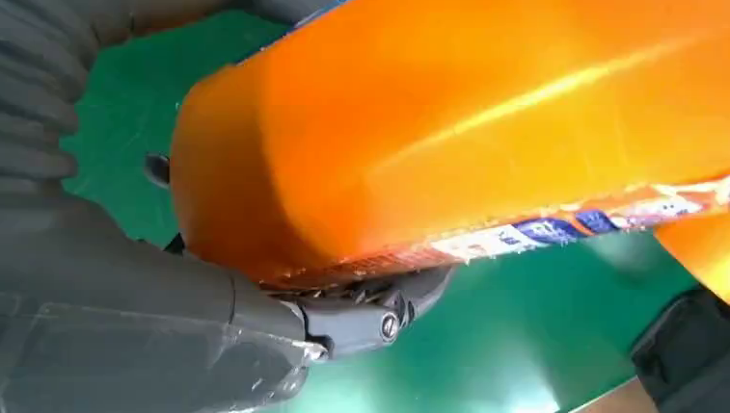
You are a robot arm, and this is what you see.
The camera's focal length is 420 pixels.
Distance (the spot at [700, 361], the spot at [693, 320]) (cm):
4
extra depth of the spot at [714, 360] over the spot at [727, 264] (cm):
15
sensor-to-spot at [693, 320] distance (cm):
41
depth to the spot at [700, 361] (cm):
41
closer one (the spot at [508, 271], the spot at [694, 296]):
spot at [508, 271]
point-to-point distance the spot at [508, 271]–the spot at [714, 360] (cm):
27
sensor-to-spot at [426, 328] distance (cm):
32
